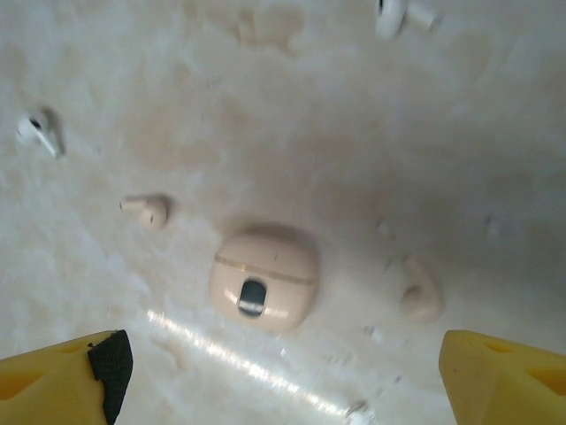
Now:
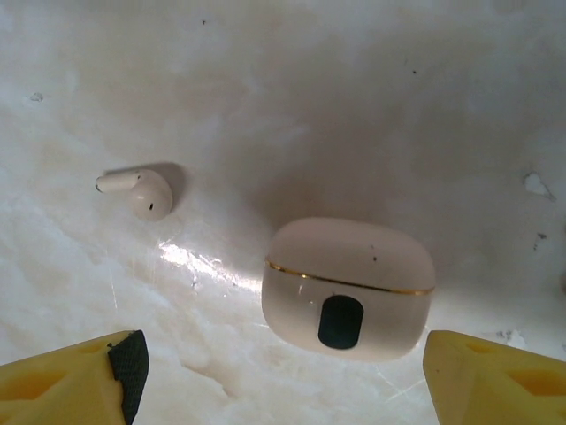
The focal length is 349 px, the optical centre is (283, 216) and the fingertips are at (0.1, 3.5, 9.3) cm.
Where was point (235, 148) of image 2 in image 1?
[210, 191]
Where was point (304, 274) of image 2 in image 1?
[234, 265]
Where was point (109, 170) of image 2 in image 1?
[129, 196]
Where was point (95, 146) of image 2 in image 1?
[125, 181]
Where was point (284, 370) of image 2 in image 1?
[219, 347]
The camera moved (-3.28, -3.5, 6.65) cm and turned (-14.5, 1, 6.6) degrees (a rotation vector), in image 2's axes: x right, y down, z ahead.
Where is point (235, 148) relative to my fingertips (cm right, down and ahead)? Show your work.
Same point in image 1: (210, 191)
Lens distortion: small
Corrected for the turn = (210, 191) rotated by (14.5, -1, -6.6) degrees = (192, 108)
Disparity in x = 192 - 235 = -43 px
Pixels from centre = 192 - 283 = -91 px
Depth = (focal length × move right - pixels from centre × move ahead) / disparity = (349 × (-3.28) - (-91) × 6.65) / (-43) = (-1144.72 - (-605.15)) / (-43) = -539.57 / (-43) = 12.5 cm
Right of the camera = (x - centre x) × depth / focal length = (235 - 283) × 12.5 / 349 = -1.7 cm
Down from the camera = (y - centre y) × depth / focal length = (148 - 216) × 12.5 / 349 = -2.4 cm
From the fingertips = (right, down, depth) - fingertips = (-1.7, -2.4, 12.5) - (0.1, 3.5, 9.3) = (-1.8, -5.9, 3.2) cm
Between the fingers? no
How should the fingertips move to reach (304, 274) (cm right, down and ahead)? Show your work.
Same point in image 1: (234, 265)
Lens distortion: small
Corrected for the turn = (234, 265) rotated by (14.5, -1, -6.6) degrees = (229, 182)
Disparity in y = 182 - 274 = -92 px
Pixels from centre = 182 - 216 = -34 px
Depth = (focal length × move down - pixels from centre × move ahead) / disparity = (349 × (-3.5) - (-34) × 6.65) / (-92) = (-1221.5 - (-226.1)) / (-92) = -995.4 / (-92) = 10.8 cm
Right of the camera = (x - centre x) × depth / focal length = (304 - 283) × 10.8 / 349 = 0.6 cm
Down from the camera = (y - centre y) × depth / focal length = (274 - 216) × 10.8 / 349 = 1.8 cm
From the fingertips = (right, down, depth) - fingertips = (0.6, 1.8, 10.8) - (0.1, 3.5, 9.3) = (0.5, -1.7, 1.5) cm
Between the fingers? no
